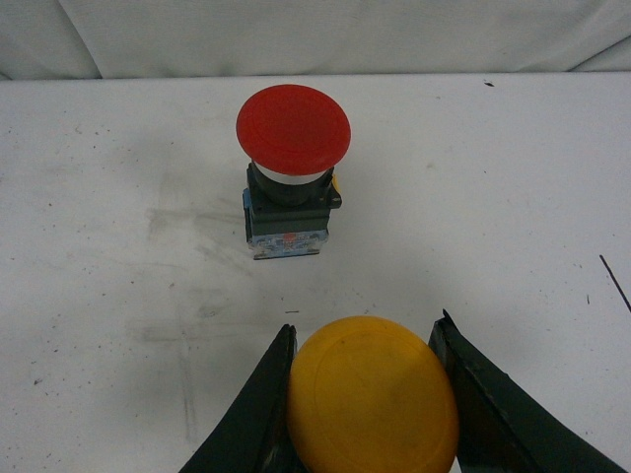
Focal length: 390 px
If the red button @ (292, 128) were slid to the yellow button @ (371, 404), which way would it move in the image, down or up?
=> down
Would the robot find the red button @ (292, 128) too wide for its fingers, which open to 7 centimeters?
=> no
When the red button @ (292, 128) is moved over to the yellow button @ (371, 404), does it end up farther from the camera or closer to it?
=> closer
